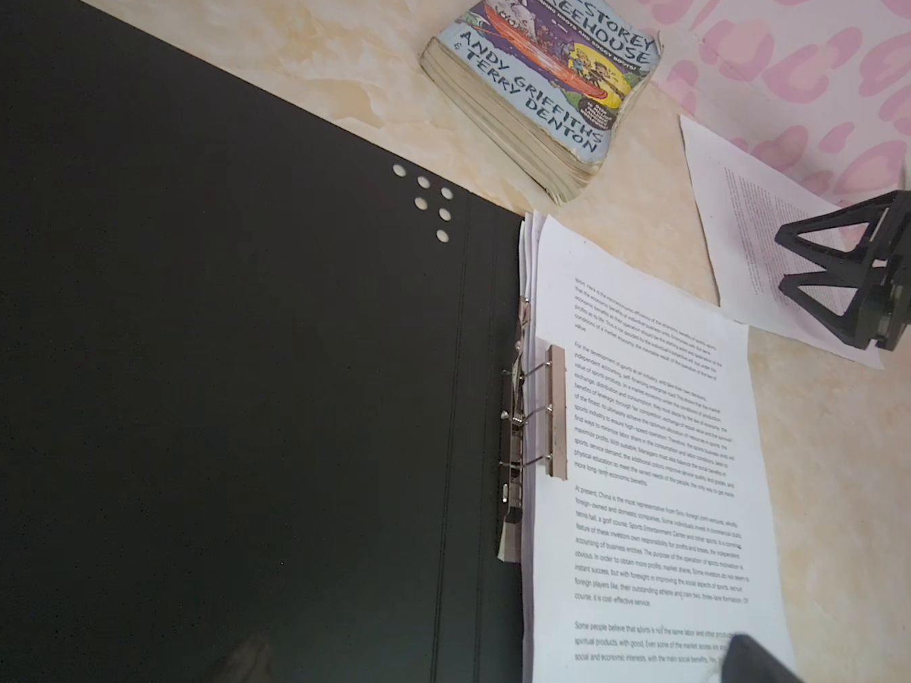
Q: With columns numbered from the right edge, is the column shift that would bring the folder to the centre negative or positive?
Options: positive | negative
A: negative
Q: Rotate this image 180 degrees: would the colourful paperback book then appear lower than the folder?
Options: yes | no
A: yes
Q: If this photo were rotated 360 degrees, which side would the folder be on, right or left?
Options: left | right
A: left
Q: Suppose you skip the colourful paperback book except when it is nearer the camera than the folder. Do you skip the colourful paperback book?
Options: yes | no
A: yes
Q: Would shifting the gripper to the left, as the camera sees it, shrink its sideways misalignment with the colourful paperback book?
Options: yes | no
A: no
